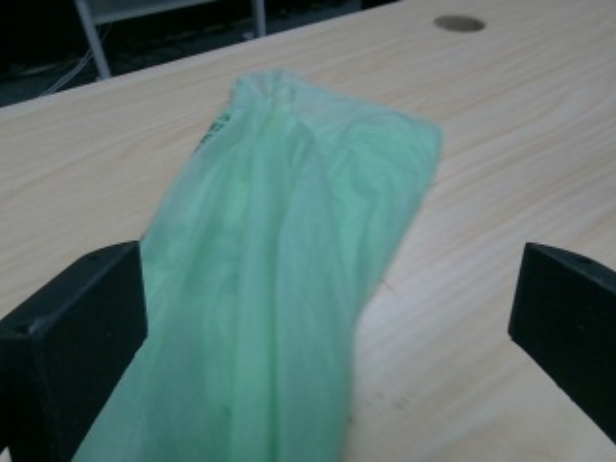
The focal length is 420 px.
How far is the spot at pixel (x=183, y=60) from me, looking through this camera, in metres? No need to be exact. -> Somewhere near 0.35 metres.
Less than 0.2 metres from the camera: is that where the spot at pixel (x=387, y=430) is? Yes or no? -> yes
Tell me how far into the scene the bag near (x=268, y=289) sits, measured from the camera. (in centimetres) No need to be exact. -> 16 centimetres, roughly.
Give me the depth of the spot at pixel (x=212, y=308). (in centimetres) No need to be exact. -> 16 centimetres from the camera.
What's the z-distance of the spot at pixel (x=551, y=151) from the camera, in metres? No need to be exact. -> Close to 0.26 metres.
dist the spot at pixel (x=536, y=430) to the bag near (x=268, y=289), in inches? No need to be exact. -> Just about 4 inches.
